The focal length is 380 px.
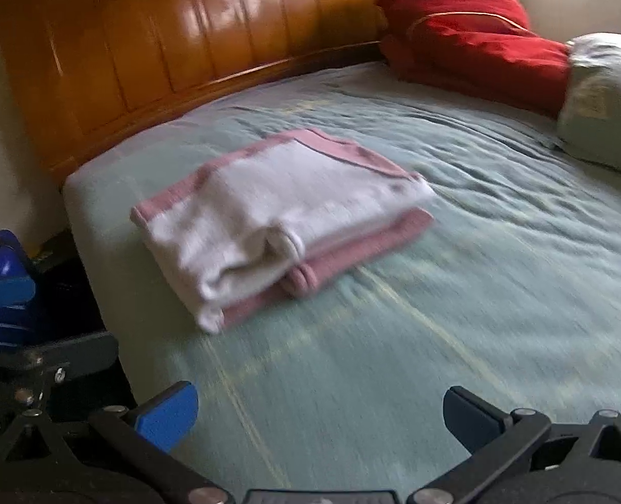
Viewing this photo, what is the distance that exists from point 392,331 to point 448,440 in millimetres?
92

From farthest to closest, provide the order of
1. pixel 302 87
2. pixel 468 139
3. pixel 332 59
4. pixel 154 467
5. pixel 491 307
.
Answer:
pixel 332 59 > pixel 302 87 > pixel 468 139 > pixel 491 307 > pixel 154 467

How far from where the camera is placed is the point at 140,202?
503 mm

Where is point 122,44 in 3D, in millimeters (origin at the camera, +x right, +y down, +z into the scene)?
(-448, -514, 738)

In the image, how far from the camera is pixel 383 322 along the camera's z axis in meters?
0.27

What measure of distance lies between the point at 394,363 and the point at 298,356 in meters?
0.07

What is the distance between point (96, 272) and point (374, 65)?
102.3cm

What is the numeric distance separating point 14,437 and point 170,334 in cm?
24.2

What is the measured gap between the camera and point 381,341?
0.850 feet

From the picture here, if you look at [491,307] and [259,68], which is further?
[259,68]

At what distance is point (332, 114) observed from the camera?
697 mm

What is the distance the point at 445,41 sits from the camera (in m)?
0.75

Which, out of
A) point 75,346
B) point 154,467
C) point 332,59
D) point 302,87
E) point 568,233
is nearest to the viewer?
point 154,467

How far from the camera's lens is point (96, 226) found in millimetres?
479

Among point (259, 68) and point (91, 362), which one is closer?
point (91, 362)

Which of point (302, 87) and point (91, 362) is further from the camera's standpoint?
point (302, 87)

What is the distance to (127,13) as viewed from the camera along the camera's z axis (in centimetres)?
71.5

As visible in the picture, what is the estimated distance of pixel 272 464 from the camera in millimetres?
201

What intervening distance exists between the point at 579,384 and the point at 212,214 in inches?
13.57

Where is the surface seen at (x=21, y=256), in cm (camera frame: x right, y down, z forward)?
(-57.1, -1.0, 59.6)

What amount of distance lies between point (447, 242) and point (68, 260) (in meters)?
0.81

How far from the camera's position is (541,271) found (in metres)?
0.30

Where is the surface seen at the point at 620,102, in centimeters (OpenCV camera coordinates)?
(50.0, -26.8, 43.6)
